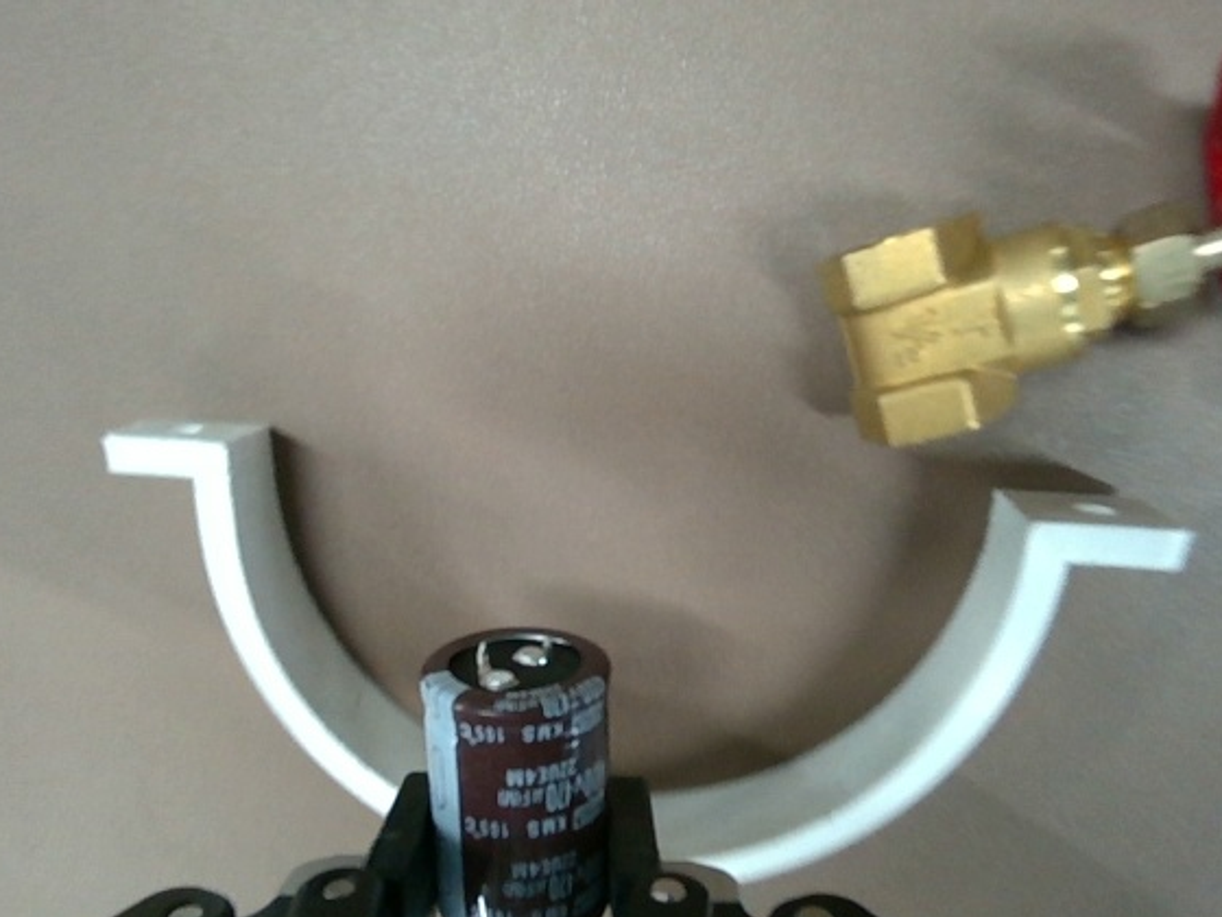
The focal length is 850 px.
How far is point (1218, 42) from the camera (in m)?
0.137
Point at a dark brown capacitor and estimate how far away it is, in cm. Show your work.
Position in the image: (516, 789)
Edge pixels: (430, 793), (605, 793)
Span in pixels = 605 - 430 = 175 px
Physical span: about 2.8 cm
Depth = focal length * physical span / span in pixels = 850 * 2.8 / 175 = 13.6 cm
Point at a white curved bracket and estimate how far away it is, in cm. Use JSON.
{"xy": [289, 658], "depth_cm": 17.7}
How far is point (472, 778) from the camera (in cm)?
13.0
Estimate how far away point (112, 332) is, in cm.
18.3
